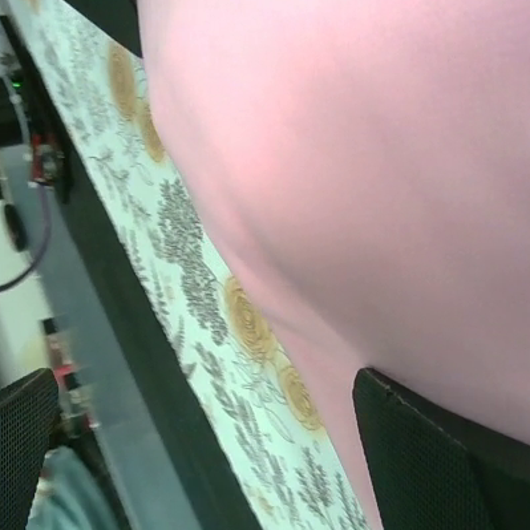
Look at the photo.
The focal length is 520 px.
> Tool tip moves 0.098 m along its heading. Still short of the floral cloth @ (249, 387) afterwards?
no
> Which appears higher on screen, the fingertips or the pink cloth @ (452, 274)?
the pink cloth @ (452, 274)
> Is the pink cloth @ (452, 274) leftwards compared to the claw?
no
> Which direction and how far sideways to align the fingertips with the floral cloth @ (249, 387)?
right: 2.0 cm
